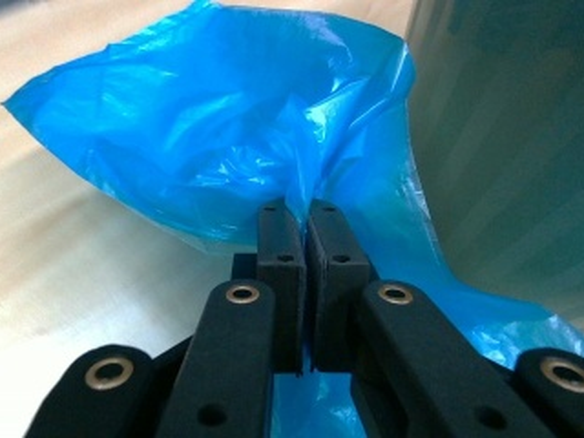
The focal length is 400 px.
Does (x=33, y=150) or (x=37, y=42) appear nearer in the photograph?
(x=33, y=150)

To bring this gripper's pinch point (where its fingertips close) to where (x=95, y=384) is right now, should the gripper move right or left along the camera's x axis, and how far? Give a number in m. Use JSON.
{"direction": "left", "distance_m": 0.029}

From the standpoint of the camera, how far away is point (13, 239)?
0.21 metres

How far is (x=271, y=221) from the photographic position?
0.10 m

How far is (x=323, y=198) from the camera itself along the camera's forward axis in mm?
135

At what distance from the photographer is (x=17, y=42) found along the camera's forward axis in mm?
291

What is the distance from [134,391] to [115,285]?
0.17 meters

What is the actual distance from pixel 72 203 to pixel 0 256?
47 millimetres

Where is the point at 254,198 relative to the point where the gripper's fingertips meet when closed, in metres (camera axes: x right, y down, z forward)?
(-0.013, -0.009, 0.024)

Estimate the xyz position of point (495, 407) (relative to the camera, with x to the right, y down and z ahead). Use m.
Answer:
(0.026, 0.024, 0.052)

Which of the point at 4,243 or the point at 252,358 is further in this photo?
the point at 4,243

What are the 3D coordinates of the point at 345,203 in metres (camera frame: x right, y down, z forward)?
(0.018, -0.005, 0.134)

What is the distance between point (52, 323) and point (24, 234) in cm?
5.9

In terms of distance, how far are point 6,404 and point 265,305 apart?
0.574 ft

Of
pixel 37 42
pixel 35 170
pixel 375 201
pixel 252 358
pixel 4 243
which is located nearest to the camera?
pixel 252 358

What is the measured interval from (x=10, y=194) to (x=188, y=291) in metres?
0.13

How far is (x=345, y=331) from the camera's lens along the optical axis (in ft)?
0.28

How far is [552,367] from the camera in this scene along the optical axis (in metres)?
0.06

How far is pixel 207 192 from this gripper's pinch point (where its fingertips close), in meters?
0.04

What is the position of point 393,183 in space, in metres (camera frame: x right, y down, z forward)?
(0.034, -0.012, 0.138)

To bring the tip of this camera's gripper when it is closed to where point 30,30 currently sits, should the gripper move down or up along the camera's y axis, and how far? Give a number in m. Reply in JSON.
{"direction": "up", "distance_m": 0.154}

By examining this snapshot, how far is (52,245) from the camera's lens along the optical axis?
0.693 feet

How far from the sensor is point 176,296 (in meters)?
0.20

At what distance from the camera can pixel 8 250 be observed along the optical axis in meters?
0.21

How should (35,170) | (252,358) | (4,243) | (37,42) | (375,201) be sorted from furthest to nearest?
(37,42)
(35,170)
(4,243)
(375,201)
(252,358)

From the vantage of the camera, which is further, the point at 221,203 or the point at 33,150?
the point at 33,150
